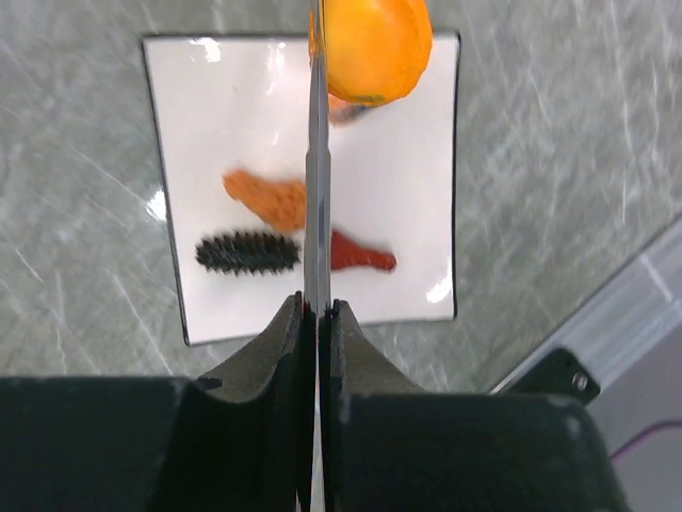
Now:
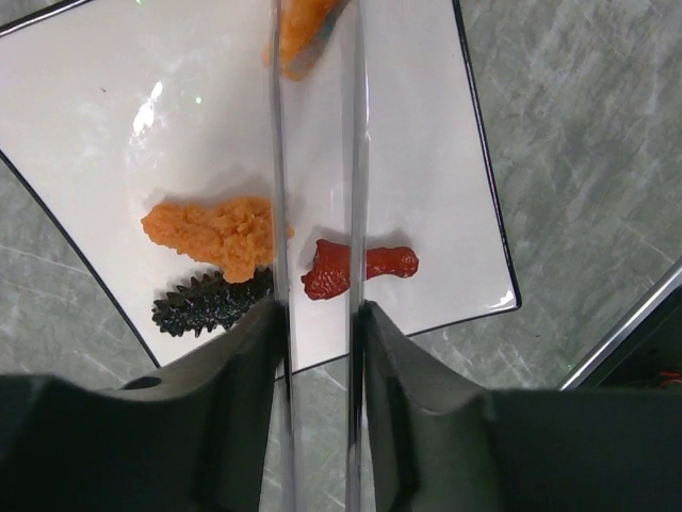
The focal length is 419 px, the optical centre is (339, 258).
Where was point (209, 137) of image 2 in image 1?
[286, 139]
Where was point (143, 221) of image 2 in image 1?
[224, 177]
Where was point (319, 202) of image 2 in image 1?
[340, 205]
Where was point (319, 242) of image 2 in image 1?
[334, 231]
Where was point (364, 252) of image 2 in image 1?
[361, 248]
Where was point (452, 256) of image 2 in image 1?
[417, 269]
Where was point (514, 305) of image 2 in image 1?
[451, 317]
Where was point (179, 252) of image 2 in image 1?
[245, 203]
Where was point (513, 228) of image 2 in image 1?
[459, 266]
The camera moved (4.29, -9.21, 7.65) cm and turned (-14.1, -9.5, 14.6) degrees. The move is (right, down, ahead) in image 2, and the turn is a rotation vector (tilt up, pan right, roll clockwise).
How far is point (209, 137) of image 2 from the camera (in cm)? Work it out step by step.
Match in image 1: (286, 139)
Lens distortion: small
Without the rotation = (286, 139) rotated by (14.1, 9.5, -14.6) degrees = (309, 31)
Parallax in y = 31 - 137 = -106 px
Pixels from centre = 31 - 258 = -227 px
Depth = (focal length * move down - pixels from centre * move ahead) / parallax = (419 * (-9.21) - (-227) * 7.65) / (-106) = (-3858.99 - (-1736.55)) / (-106) = -2122.44 / (-106) = 20.0 cm
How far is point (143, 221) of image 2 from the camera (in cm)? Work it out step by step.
Match in image 1: (224, 177)
Lens distortion: small
Without the rotation = (224, 177) rotated by (14.1, 9.5, -14.6) degrees = (260, 94)
Parallax in y = 94 - 221 = -127 px
Pixels from centre = 94 - 258 = -164 px
Depth = (focal length * move down - pixels from centre * move ahead) / parallax = (419 * (-9.21) - (-164) * 7.65) / (-127) = (-3858.99 - (-1254.6)) / (-127) = -2604.39 / (-127) = 20.5 cm
